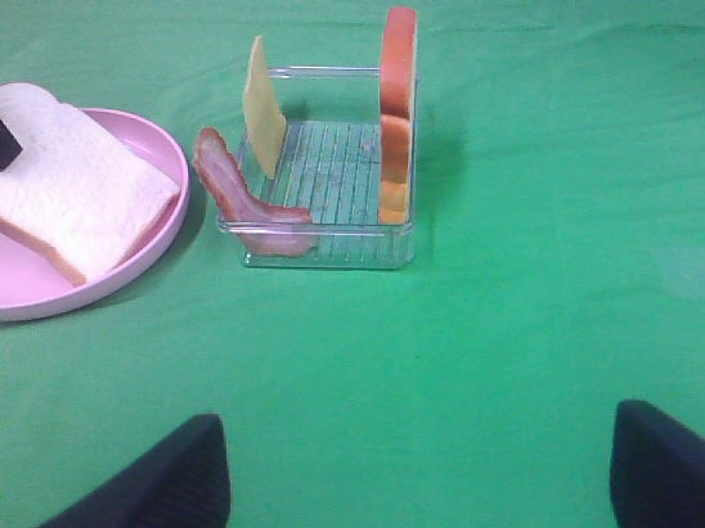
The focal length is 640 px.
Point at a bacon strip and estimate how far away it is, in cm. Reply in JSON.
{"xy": [215, 166], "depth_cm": 43.1}
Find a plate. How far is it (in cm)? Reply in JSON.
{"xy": [35, 292], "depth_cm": 44.7}
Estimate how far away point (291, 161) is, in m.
0.547
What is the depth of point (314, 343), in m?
0.430
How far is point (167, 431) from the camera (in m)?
0.389
